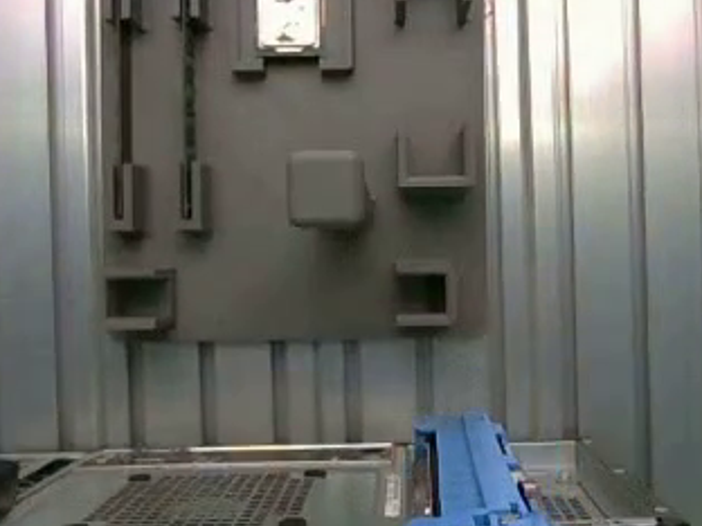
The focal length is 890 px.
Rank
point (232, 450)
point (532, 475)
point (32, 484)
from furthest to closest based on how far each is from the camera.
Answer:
point (232, 450)
point (532, 475)
point (32, 484)

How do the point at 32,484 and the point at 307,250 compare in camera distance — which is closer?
the point at 32,484

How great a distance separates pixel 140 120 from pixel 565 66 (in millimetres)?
232

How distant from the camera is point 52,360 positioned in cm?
49.7

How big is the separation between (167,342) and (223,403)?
0.045 metres

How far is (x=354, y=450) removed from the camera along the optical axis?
18.21 inches

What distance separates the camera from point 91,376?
1.625 ft

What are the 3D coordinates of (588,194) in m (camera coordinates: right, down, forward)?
(0.130, -0.037, 0.479)

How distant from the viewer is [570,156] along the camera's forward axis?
48.1cm

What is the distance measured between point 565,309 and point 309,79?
0.609 feet

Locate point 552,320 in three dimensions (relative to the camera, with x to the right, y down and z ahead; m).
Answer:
(0.110, 0.031, 0.480)

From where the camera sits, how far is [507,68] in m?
0.483

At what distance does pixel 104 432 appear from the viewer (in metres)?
0.494

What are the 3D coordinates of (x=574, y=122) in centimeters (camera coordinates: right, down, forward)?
(12.3, -7.7, 48.0)

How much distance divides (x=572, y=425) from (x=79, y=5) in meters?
0.354

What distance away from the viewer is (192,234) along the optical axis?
0.483 meters

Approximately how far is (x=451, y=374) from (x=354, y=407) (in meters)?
0.056

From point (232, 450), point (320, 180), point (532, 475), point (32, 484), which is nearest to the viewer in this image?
point (320, 180)

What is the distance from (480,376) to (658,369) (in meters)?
0.097

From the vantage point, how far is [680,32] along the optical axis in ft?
1.568

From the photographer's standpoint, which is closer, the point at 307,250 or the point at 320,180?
the point at 320,180

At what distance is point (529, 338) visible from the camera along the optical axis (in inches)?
18.90
